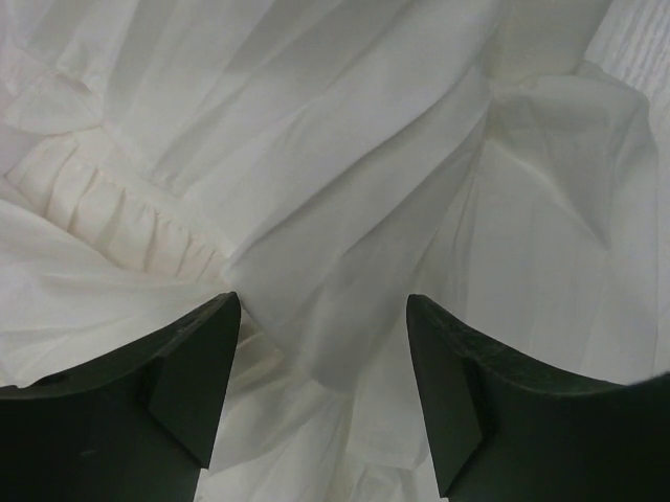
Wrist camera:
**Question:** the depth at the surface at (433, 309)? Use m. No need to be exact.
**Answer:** roughly 0.12 metres

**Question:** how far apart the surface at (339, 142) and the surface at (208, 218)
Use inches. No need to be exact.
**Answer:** roughly 2 inches

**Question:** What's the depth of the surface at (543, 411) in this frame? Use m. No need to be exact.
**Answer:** roughly 0.05 metres

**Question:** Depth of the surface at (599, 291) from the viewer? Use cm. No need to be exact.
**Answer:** roughly 18 centimetres

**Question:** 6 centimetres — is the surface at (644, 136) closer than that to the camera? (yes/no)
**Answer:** no

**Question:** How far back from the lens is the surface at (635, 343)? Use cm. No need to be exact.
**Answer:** roughly 18 centimetres

